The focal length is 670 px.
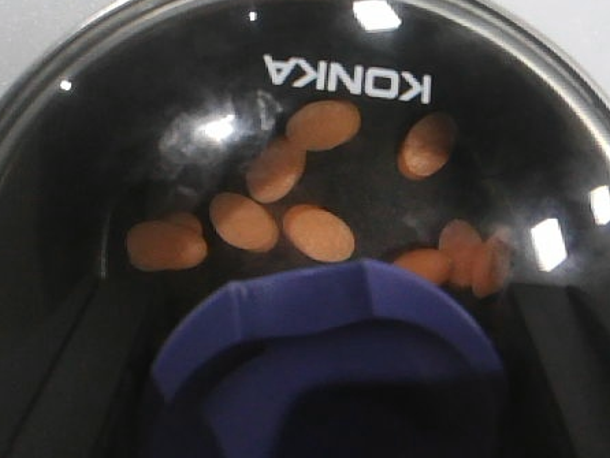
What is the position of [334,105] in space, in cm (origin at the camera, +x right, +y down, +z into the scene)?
(1.0, -4.1, 22.2)

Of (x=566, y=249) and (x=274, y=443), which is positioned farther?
(x=566, y=249)

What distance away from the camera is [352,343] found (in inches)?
3.94

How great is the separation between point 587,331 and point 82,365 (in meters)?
0.070

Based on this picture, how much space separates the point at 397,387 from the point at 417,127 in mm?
135

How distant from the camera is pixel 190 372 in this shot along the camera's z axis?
10.0cm

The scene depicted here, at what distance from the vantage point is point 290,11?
0.519ft

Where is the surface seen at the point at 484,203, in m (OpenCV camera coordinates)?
(0.059, -0.009, 0.220)

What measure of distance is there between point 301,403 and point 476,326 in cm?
2.8

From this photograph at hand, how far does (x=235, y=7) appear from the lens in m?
0.152

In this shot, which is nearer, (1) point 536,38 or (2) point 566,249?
(1) point 536,38

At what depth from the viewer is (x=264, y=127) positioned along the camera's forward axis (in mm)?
224

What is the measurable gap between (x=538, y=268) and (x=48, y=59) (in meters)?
0.143

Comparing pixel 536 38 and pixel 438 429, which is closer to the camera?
pixel 438 429

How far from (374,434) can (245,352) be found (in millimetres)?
23

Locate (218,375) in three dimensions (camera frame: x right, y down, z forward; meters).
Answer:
(-0.013, 0.021, 0.101)

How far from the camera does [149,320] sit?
0.338ft

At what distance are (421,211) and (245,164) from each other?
2.44 inches

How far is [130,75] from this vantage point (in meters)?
0.165

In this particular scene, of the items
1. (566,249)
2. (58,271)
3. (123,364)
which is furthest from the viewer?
(58,271)

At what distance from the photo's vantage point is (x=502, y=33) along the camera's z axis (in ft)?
0.495

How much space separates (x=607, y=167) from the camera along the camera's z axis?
15.4 centimetres

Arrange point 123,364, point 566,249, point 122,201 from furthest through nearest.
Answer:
1. point 122,201
2. point 566,249
3. point 123,364
